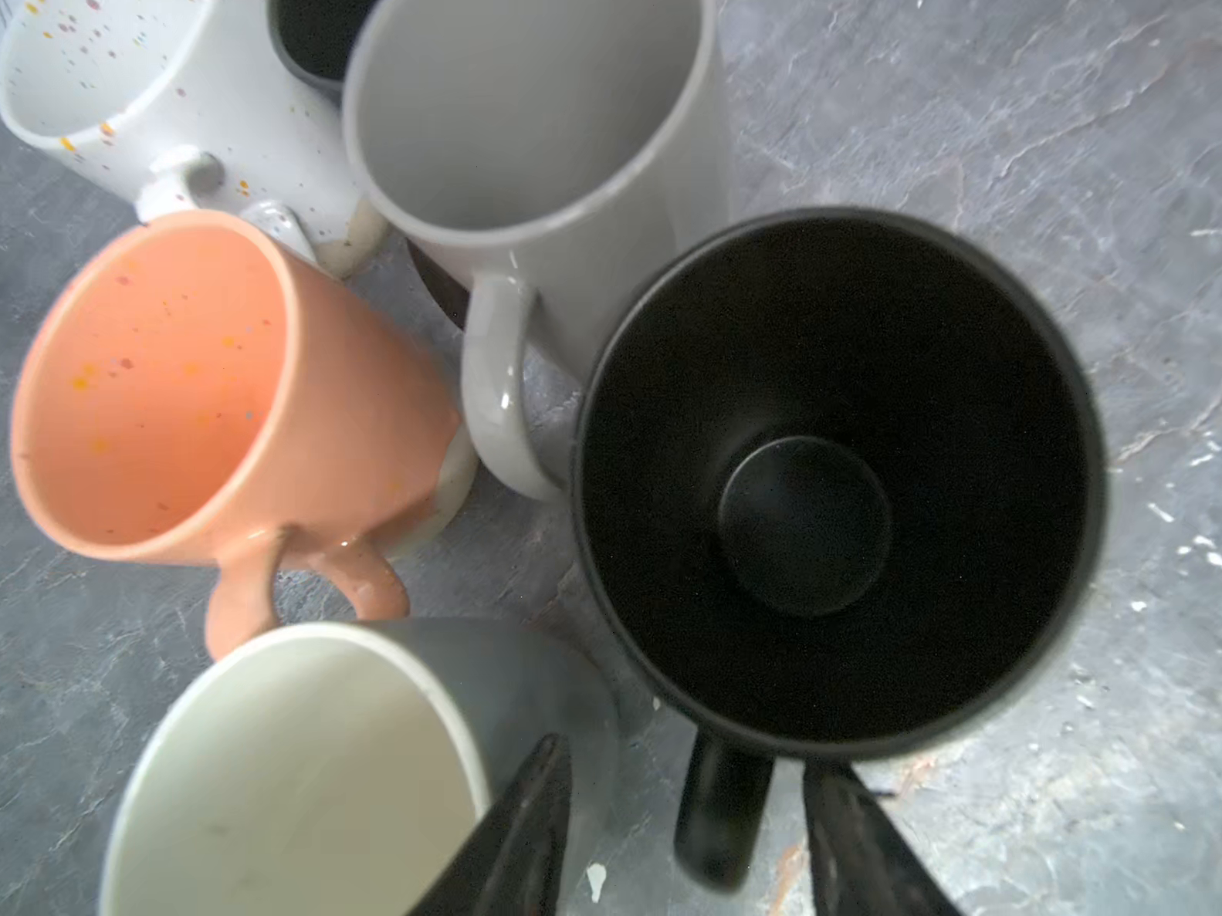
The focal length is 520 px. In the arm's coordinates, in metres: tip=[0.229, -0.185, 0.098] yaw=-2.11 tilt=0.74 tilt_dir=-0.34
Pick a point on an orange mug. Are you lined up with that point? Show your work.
Orange mug: at (235, 425)
Where the gripper would land if it went straight down: (687, 752)
Error right in the image ≈ -0.175 m
Error up in the image ≈ 0.085 m
Image right, in the arm's axes = (cos(yaw), sin(yaw)) = (cos(-2.11), sin(-2.11)) = (-0.513, -0.858)
Image up, in the arm's axes = (-sin(yaw), cos(yaw)) = (0.858, -0.513)
Move = error right × image right + error up × image up = -0.175 × (-0.513, -0.858) + 0.085 × (0.858, -0.513) = (0.163, 0.107) m
Target = tip + move = (0.229, -0.185) + (0.163, 0.107) = (0.392, -0.078) m
Distance to move = √(0.163² + 0.107²) = 0.195 m
Lined up (within 0.02 m)? 0.195 ≥ 0.02, so no
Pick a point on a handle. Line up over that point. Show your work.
Handle: at (502, 300)
Where the gripper would land if it went straight down: (687, 752)
Error right in the image ≈ -0.035 m
Error up in the image ≈ 0.083 m
Image right, in the arm's axes = (cos(yaw), sin(yaw)) = (cos(-2.11), sin(-2.11)) = (-0.513, -0.858)
Image up, in the arm's axes = (-sin(yaw), cos(yaw)) = (0.858, -0.513)
Move = error right × image right + error up × image up = -0.035 × (-0.513, -0.858) + 0.083 × (0.858, -0.513) = (0.089, -0.013) m
Target = tip + move = (0.229, -0.185) + (0.089, -0.013) = (0.318, -0.198) m
Distance to move = √(0.089² + (-0.013)²) = 0.090 m
Already lined up (within 0.02 m)? 0.090 ≥ 0.02, so no
